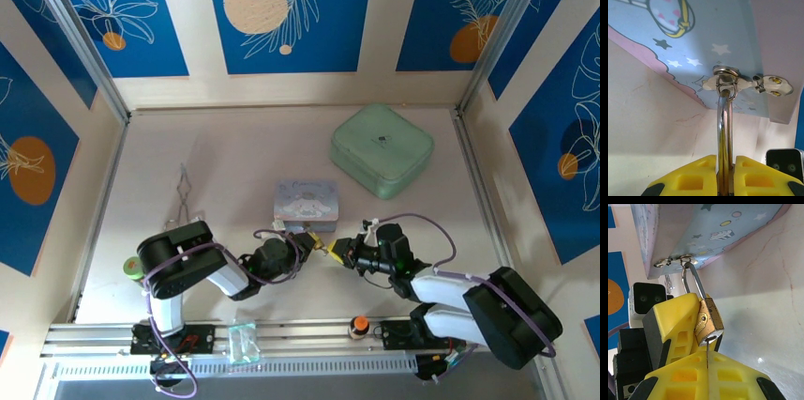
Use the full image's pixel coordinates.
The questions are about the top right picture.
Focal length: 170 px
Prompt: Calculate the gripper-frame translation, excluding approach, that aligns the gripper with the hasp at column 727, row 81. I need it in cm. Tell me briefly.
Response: Translate 0.0 cm right and 4.9 cm up.

